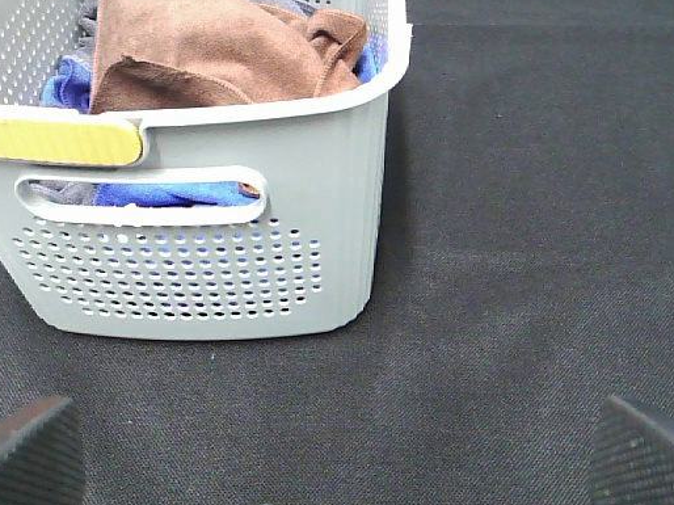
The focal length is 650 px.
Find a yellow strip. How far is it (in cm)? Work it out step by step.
Pixel: (29, 135)
Opposite edges: (29, 161), (35, 106)
Size in the image = sqrt((35 - 29)^2 + (161 - 106)^2) = 55 px
Real size ≈ 2.5 cm
Distance = focal length * real size / size in the image = 650 * 2.5 / 55 = 29.5 cm
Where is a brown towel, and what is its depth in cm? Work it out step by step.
Pixel: (218, 49)
Opposite edges: (95, 51), (359, 51)
Size in the image = 359 - 95 = 264 px
Real size ≈ 20.4 cm
Distance = focal length * real size / size in the image = 650 * 20.4 / 264 = 50.2 cm
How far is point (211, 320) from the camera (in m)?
0.407
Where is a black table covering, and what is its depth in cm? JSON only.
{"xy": [552, 251], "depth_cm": 48.0}
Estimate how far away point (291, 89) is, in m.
0.495
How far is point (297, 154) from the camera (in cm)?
30.3
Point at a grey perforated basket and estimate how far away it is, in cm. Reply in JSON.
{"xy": [210, 251], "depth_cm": 35.2}
